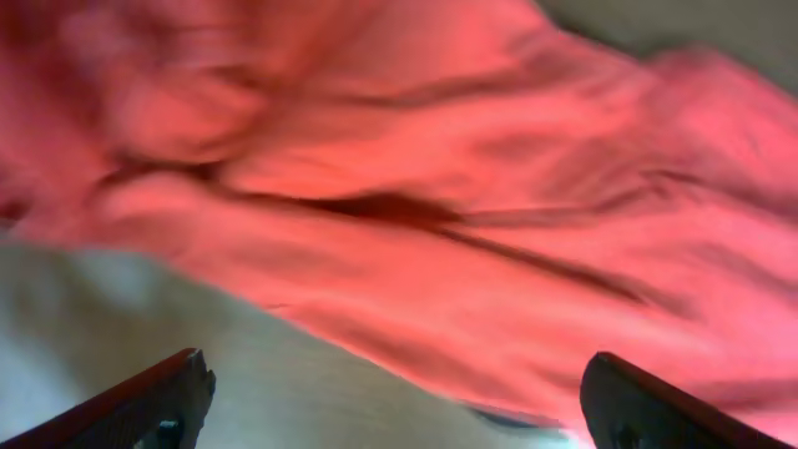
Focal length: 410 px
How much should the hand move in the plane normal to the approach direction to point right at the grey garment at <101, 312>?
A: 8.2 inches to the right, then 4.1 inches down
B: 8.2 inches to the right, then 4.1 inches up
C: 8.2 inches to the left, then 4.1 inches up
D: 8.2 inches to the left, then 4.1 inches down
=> D
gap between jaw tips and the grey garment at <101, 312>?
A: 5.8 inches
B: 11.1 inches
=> B
